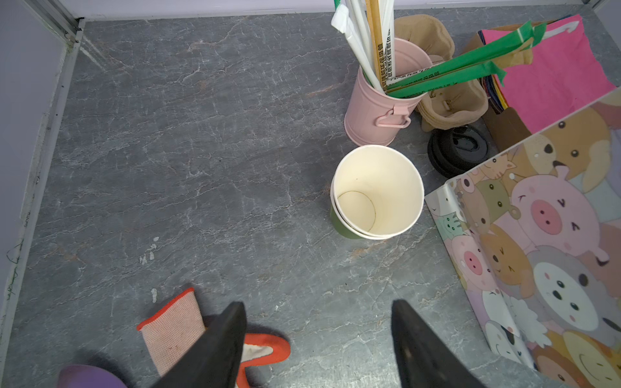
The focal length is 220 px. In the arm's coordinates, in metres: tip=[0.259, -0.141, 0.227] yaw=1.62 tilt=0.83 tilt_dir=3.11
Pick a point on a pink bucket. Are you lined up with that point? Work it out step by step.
Pink bucket: at (373, 110)
Where the gripper would land, going straight down: (300, 289)
Gap right in the picture ≈ 0.089 m
Gap up in the picture ≈ 0.207 m
Picture right, in the arm's axes = (cos(yaw), sin(yaw)) = (cos(1.62), sin(1.62)) = (-0.049, 0.999)
Picture up, in the arm's axes = (-sin(yaw), cos(yaw)) = (-0.999, -0.049)
Move = gap right * picture right + gap up * picture up = 0.089 * (-0.049, 0.999) + 0.207 * (-0.999, -0.049) = (-0.211, 0.079) m
Target = tip + move = (0.259, -0.141) + (-0.211, 0.079) = (0.048, -0.062) m
Distance to move = sqrt((-0.211)^2 + 0.079^2) = 0.225 m
Lined up (within 0.02 m)? 0.225 >= 0.02, so no
